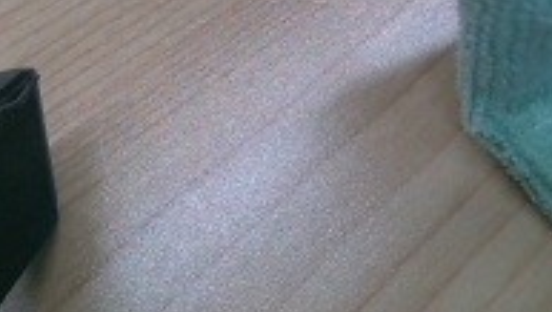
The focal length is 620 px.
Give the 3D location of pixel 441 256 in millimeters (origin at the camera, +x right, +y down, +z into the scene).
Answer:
(25, 15, 95)

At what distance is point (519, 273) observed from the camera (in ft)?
0.309

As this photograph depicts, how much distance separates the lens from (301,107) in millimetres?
104

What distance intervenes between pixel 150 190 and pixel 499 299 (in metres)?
0.056

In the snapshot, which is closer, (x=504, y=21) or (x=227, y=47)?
(x=504, y=21)

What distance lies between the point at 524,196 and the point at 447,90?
0.073ft

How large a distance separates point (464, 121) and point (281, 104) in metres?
0.030

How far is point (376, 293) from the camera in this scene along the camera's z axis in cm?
9.4

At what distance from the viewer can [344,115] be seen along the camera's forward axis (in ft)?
0.338

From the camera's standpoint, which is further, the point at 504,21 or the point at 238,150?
the point at 238,150

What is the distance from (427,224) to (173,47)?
2.05 inches

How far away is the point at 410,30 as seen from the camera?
10.8 centimetres

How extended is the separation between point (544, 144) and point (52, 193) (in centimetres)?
7.4

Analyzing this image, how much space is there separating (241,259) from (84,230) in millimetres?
25

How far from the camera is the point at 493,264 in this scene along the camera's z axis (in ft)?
0.310

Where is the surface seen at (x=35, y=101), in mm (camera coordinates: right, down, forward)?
(-31, -7, 83)

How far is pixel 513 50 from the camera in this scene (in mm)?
84

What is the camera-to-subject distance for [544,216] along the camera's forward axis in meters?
0.093

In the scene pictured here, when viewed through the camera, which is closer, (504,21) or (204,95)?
(504,21)

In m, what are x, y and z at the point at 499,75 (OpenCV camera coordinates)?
(0.032, -0.011, 0.087)

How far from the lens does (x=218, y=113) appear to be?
104 mm
